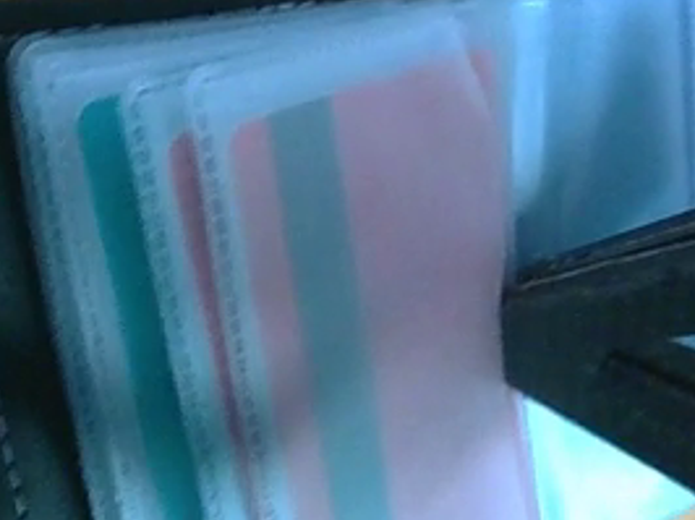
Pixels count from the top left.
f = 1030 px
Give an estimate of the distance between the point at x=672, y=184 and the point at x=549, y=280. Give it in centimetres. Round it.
Best guess: 4cm.
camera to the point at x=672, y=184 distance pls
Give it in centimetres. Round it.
Close to 16cm.
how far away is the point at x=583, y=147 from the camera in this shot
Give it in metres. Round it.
It's 0.15m away.
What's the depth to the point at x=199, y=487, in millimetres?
Depth: 116mm.
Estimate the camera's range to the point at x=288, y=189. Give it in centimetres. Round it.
11cm or so.
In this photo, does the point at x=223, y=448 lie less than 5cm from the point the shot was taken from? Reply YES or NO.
NO
